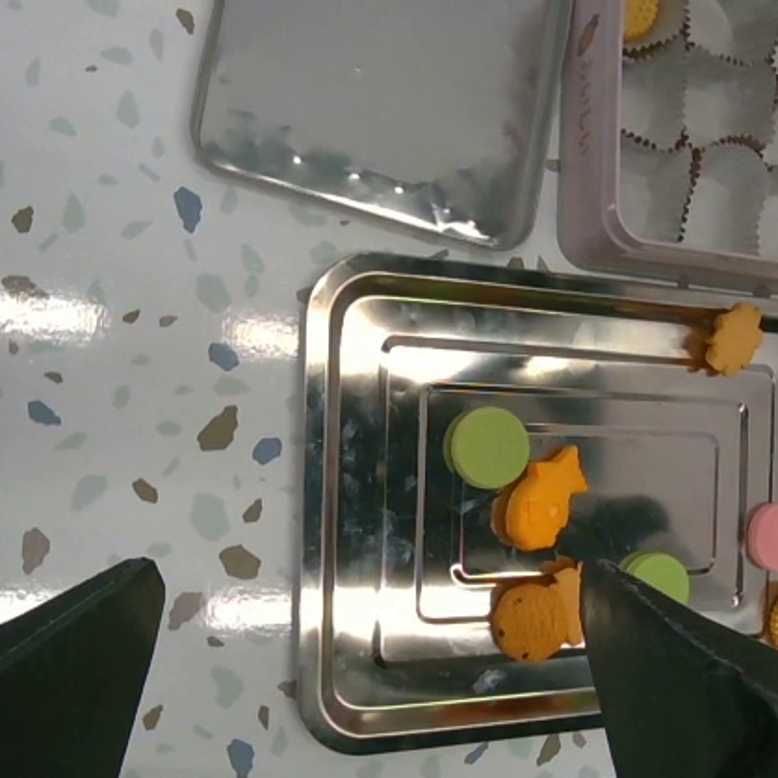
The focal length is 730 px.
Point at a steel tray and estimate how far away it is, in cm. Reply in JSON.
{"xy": [414, 342], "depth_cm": 38.7}
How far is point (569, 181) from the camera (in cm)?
40.4
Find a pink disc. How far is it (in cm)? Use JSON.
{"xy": [777, 533], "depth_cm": 45.7}
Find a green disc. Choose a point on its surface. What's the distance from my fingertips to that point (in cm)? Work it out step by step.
Where the fingertips would meet: at (367, 571), depth ≈ 14.8 cm
Green disc: at (489, 437), depth ≈ 39.4 cm
Ahead = object depth − fingertip depth = 39.4 − 14.8 = 24.6 cm
Right of the fingertips ≈ 5.2 cm
Down from the fingertips ≈ -3.2 cm
Straight-line distance = √(ahead² + right² + down²) = √(24.6² + 5.2² + (-3.2)²) = 25.3 cm
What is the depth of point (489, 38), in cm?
39.9
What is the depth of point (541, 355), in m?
0.411
